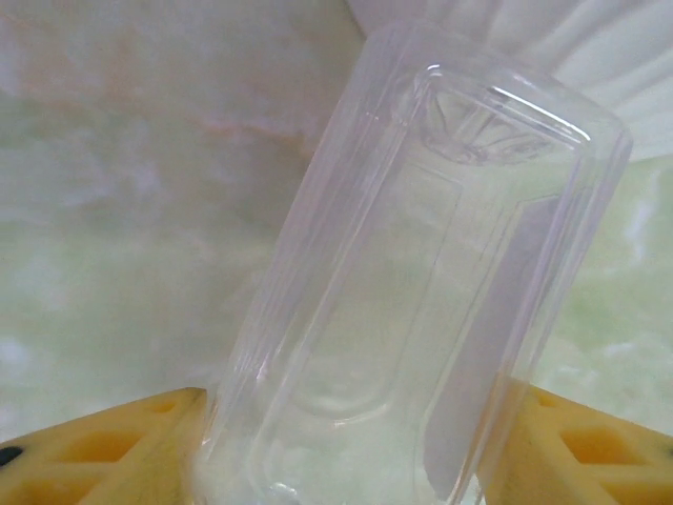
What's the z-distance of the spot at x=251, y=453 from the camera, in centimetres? Its depth is about 15.9 cm.
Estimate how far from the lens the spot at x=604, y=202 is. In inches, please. That's 6.9 in.
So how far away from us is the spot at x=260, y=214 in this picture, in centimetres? Depth: 17.0 cm.
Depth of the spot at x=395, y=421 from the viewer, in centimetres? I'd estimate 16.0 cm.
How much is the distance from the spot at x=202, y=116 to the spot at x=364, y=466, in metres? Somewhere around 0.156 m.
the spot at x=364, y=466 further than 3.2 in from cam yes
